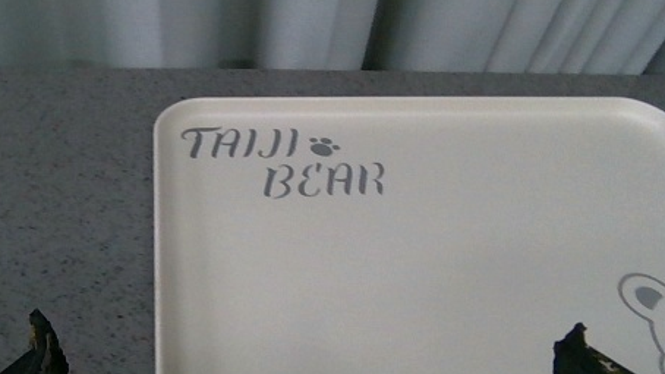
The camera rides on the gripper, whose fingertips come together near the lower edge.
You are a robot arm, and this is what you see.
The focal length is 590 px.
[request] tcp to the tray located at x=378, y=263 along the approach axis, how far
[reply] 20.1cm ahead.
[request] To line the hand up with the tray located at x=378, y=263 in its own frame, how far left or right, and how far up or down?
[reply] The gripper should go 6.2cm right and 10.9cm down.
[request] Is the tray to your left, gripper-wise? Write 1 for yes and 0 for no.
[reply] 0
